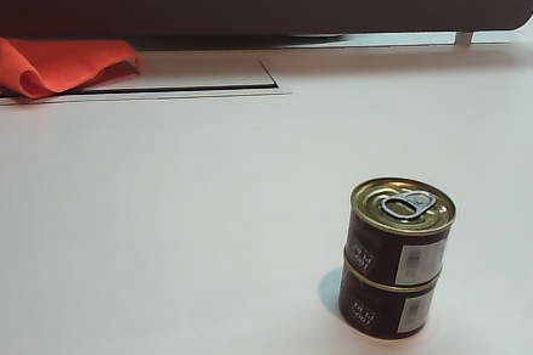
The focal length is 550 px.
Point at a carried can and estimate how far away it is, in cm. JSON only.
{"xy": [403, 218], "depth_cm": 27.4}
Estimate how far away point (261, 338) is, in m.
0.299
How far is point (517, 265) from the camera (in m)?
0.372
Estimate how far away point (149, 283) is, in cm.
32.9
